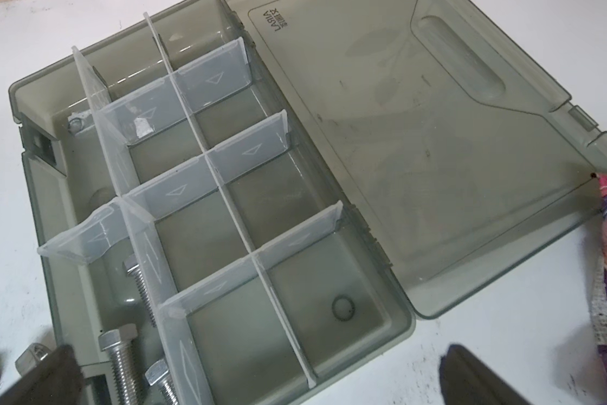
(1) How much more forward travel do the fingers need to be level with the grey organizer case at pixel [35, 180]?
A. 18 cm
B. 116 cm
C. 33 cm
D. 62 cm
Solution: A.
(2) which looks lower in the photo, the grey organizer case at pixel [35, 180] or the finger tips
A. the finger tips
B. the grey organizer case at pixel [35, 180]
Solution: A.
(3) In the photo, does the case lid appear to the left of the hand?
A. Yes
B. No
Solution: B.
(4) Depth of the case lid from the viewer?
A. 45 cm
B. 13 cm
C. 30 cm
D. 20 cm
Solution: C.
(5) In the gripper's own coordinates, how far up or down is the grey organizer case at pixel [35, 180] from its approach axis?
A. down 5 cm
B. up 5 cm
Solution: A.
